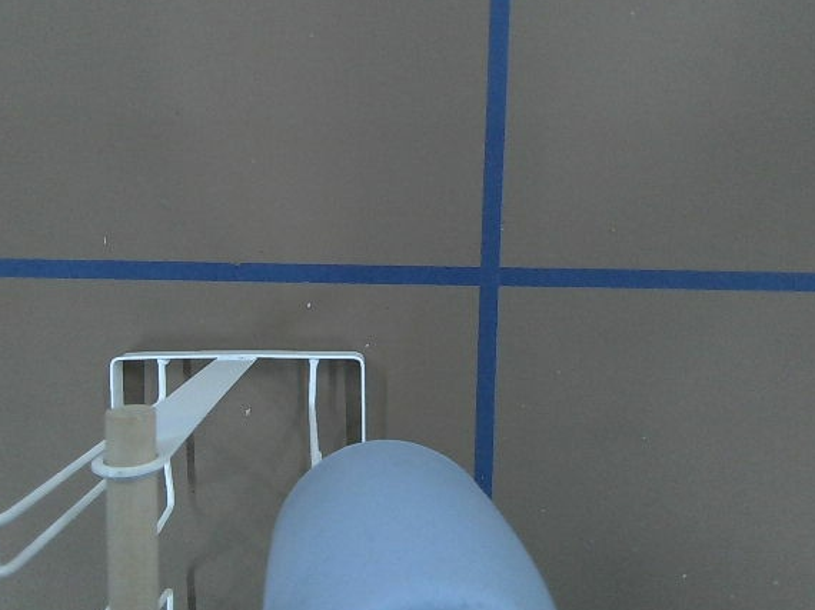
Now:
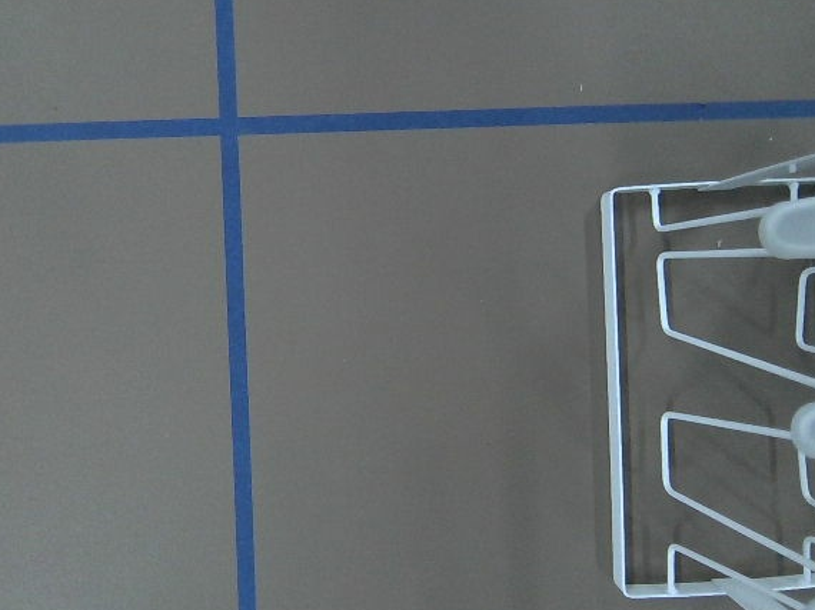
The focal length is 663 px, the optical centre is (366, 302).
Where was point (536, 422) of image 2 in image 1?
[53, 584]
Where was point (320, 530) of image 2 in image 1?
out of view
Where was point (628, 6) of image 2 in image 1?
[158, 155]
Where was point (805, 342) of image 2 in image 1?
hidden
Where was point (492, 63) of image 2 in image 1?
[11, 210]
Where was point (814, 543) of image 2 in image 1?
out of view
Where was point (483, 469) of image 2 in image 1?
out of view
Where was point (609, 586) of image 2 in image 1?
out of view
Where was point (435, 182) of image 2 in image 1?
out of view
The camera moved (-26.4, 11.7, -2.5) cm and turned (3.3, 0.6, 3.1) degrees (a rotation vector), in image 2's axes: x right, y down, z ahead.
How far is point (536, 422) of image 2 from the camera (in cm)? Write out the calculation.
Same point in image 1: (53, 584)
Lens distortion: small
Without the rotation = (53, 584) rotated by (-3.3, -0.6, -3.1) degrees = (53, 649)
Parallax in x = 53 - 536 = -483 px
Pixels from centre = 53 - 366 = -313 px
Depth = (focal length * move right - pixels from centre * move ahead) / parallax = (663 * (-26.4) - (-313) * (-2.5)) / (-483) = (-17503.2 - 782.5) / (-483) = -18285.7 / (-483) = 37.9 cm
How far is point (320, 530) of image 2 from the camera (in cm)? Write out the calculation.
Same point in image 1: out of view, so can't triangulate
Estimated depth ≈ 37.9 cm
